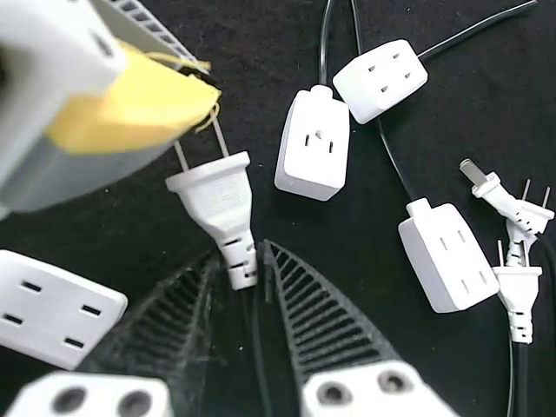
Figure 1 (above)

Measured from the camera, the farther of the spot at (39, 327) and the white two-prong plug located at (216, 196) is the spot at (39, 327).
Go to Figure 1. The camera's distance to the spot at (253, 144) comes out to 8 in.
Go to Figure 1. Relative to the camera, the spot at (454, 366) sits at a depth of 8 in.
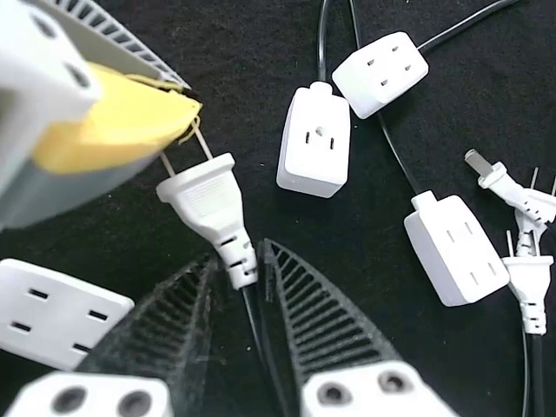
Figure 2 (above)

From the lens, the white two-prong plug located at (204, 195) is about 5 in away.
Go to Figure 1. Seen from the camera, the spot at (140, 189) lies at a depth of 7 in.
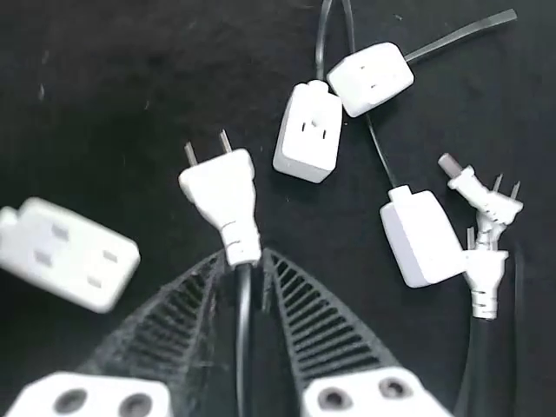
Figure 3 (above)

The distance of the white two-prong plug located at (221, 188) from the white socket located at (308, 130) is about 4 in.
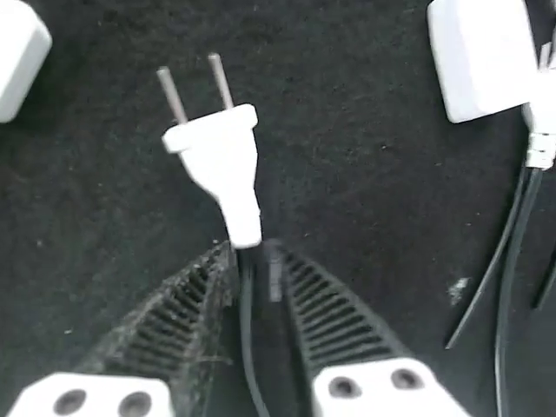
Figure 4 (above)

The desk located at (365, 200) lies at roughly 6 in from the camera.
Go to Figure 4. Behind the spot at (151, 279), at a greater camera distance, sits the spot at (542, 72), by 2 in.
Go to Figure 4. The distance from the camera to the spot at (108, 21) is 5 in.
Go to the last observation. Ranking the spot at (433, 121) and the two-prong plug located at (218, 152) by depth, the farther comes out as the spot at (433, 121).
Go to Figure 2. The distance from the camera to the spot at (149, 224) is 7 in.
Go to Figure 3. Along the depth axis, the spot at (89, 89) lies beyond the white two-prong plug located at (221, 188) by 3 in.
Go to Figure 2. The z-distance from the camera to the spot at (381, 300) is 7 in.
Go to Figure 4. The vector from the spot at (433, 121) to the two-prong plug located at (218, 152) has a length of 4 in.
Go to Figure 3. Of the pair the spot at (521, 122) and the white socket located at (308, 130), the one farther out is the spot at (521, 122).
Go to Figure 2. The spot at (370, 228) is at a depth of 8 in.
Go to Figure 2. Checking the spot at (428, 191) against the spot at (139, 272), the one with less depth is the spot at (139, 272).
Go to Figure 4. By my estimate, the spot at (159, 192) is 5 in from the camera.
